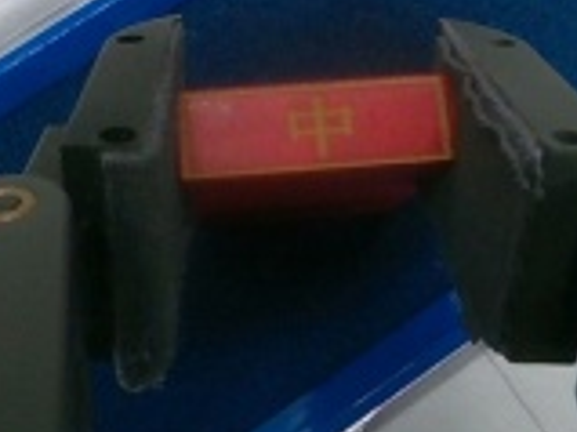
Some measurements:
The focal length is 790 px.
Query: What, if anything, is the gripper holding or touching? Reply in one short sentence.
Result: The gripper is holding a red block between its two jaws.
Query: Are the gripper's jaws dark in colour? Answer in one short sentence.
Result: Yes, the gripper's jaws are dark grey.
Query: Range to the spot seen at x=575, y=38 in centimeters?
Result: 13.5
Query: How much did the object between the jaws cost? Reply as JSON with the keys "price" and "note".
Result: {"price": null, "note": "The price can't be told from the photo."}
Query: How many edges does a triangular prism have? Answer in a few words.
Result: Nine edges.
